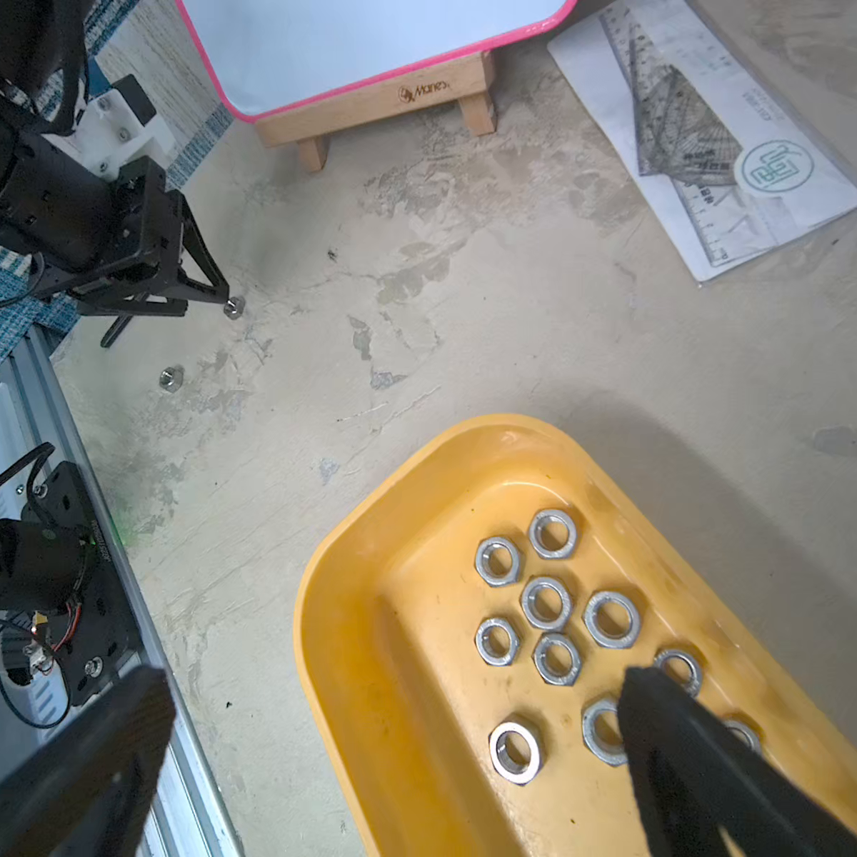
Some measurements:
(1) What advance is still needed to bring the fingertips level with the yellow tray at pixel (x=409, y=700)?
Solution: 11.0 centimetres
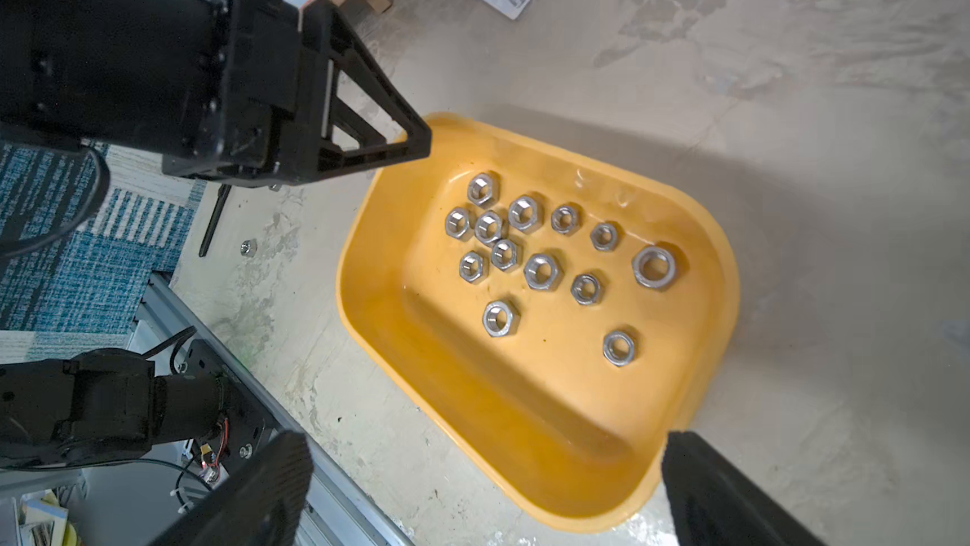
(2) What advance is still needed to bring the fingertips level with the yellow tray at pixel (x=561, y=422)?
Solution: 11.0 centimetres
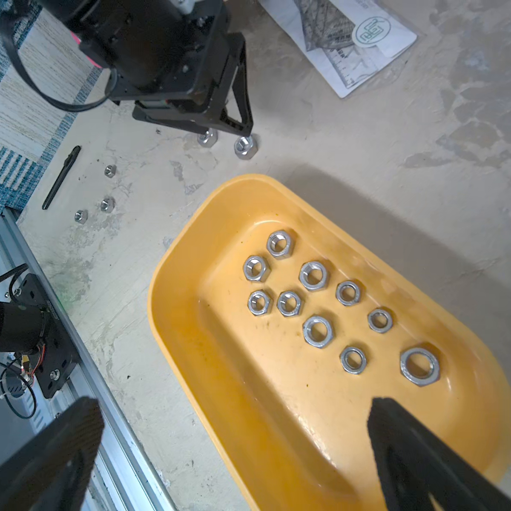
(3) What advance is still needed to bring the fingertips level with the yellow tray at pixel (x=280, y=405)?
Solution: 10.7 centimetres
